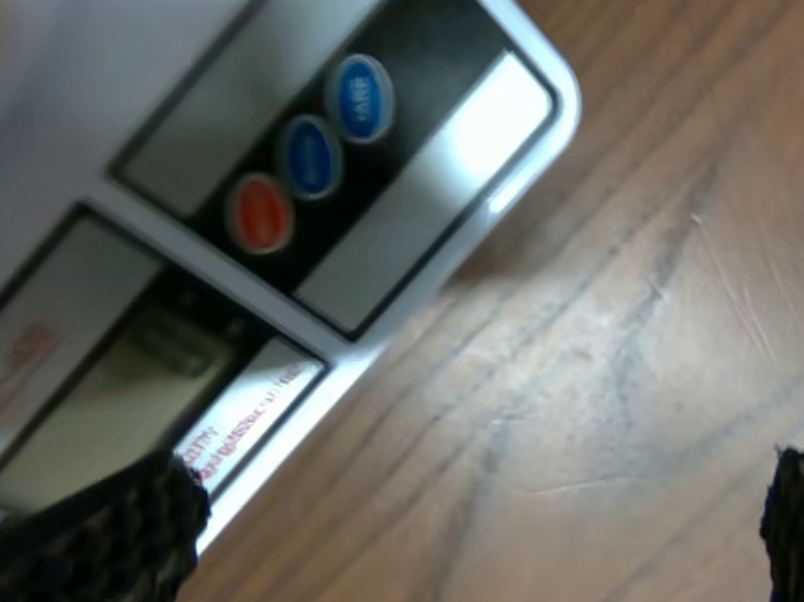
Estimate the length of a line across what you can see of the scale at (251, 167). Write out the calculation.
True size: about 7.7 cm
Edge pixels: (21, 98), (348, 388)
Size in the image = sqrt((348 - 21)^2 + (388 - 98)^2) = 437 px
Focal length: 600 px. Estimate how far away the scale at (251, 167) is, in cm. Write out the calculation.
Distance = focal length * true size / size in the image = 600 * 7.7 / 437 = 10.6 cm
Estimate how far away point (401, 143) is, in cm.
11.6
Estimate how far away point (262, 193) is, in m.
0.11
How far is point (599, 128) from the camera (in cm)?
14.3
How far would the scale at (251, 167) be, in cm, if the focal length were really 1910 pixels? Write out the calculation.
Distance = focal length * true size / size in the image = 1910 * 7.7 / 437 = 33.7 cm
